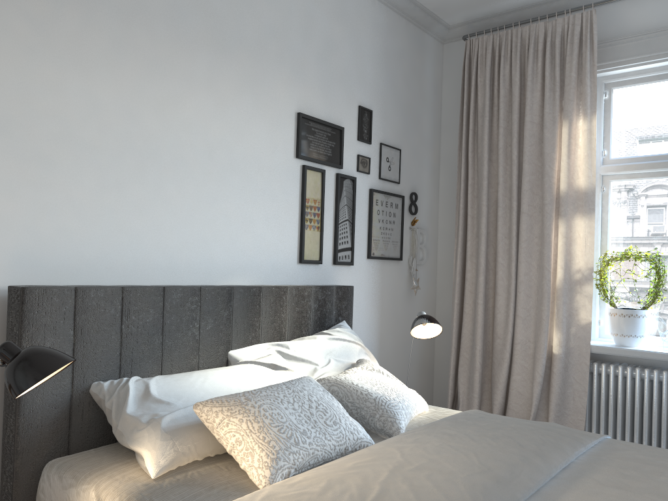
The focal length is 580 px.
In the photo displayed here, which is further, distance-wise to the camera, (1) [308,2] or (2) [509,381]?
(2) [509,381]

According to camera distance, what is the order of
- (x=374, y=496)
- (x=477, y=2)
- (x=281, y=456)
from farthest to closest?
(x=477, y=2) → (x=281, y=456) → (x=374, y=496)

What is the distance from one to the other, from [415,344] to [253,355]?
170 centimetres

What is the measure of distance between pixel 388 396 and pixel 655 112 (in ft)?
8.07

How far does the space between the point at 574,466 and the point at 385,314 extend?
1869 mm

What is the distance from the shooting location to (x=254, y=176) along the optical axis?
271 cm

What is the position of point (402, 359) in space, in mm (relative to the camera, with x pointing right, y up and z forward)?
(446, -639, 3746)

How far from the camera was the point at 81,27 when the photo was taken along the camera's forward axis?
205cm

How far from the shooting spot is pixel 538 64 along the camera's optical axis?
3.44 metres

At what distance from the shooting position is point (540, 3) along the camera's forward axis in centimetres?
357

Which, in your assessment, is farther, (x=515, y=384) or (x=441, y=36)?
(x=441, y=36)

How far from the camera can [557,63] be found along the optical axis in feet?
11.0

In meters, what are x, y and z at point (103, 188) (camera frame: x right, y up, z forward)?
(-0.85, 0.27, 2.12)

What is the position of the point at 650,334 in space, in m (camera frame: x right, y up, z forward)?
(1.83, -0.43, 3.33)

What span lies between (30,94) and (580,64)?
2853 millimetres

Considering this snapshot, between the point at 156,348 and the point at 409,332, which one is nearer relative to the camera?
the point at 156,348

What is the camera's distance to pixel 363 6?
132 inches

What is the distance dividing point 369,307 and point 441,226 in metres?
0.97

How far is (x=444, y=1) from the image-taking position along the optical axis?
3.60 meters

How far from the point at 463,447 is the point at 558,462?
0.97ft

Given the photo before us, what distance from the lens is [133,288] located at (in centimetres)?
204

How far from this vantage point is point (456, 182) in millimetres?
4001

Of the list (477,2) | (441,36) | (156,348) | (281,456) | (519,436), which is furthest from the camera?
(441,36)
